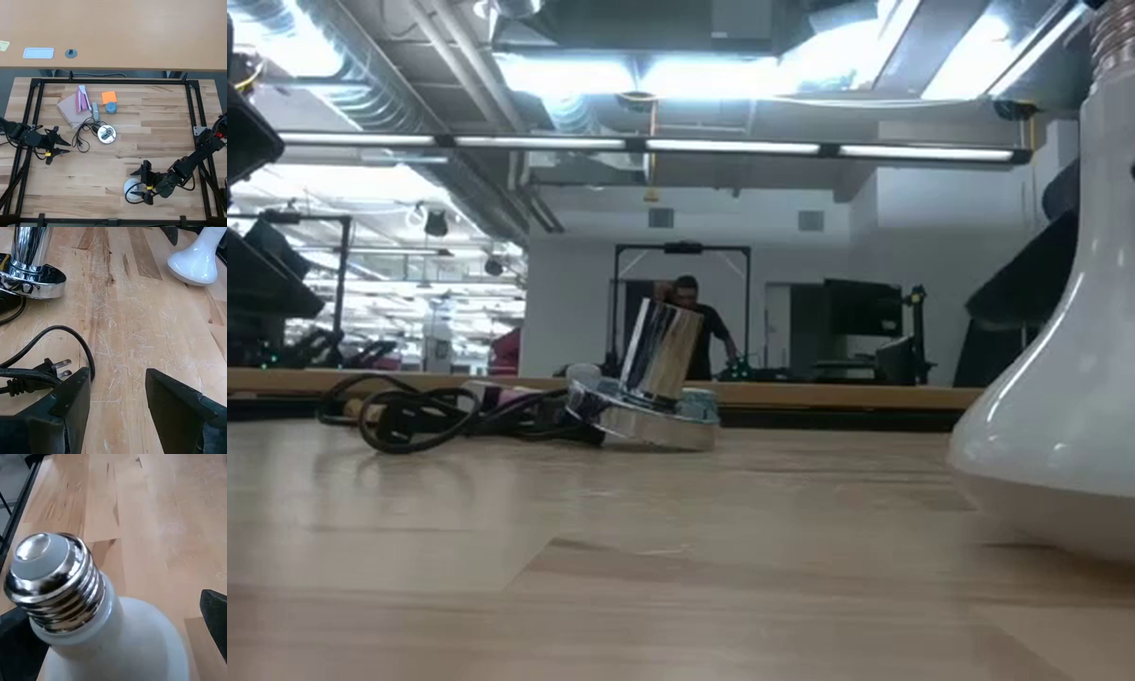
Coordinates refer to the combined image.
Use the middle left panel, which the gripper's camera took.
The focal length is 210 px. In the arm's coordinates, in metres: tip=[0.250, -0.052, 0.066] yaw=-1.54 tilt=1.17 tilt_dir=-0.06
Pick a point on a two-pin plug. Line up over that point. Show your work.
Two-pin plug: at (49, 368)
Spot straight below the gripper: (88, 431)
Offset right in the picture ≈ -0.036 m
Offset up in the picture ≈ 0.037 m
Picture right, in the arm's axes = (cos(yaw), sin(yaw)) = (cos(-1.54), sin(-1.54)) = (0.031, -1.000)
Picture up, in the arm's axes = (-sin(yaw), cos(yaw)) = (1.000, 0.031)
Move = offset right × picture right + offset up × picture up = -0.036 × (0.031, -1.000) + 0.037 × (1.000, 0.031) = (0.036, 0.037) m
Target = tip + move = (0.250, -0.052) + (0.036, 0.037) = (0.286, -0.015) m
Length of the move = √(0.036² + 0.037²) = 0.052 m
Lined up before the move (within 0.02 m)? 0.052 ≥ 0.02, so no
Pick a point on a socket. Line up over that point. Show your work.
Socket: at (25, 271)
Spot straight below the gripper: (88, 431)
Offset right in the picture ≈ -0.081 m
Offset up in the picture ≈ 0.153 m
Picture right, in the arm's axes = (cos(yaw), sin(yaw)) = (cos(-1.54), sin(-1.54)) = (0.031, -1.000)
Picture up, in the arm's axes = (-sin(yaw), cos(yaw)) = (1.000, 0.031)
Move = offset right × picture right + offset up × picture up = -0.081 × (0.031, -1.000) + 0.153 × (1.000, 0.031) = (0.150, 0.086) m
Target = tip + move = (0.250, -0.052) + (0.150, 0.086) = (0.400, 0.034) m
Length of the move = √(0.150² + 0.086²) = 0.173 m
Lined up before the move (within 0.02 m)? 0.173 ≥ 0.02, so no
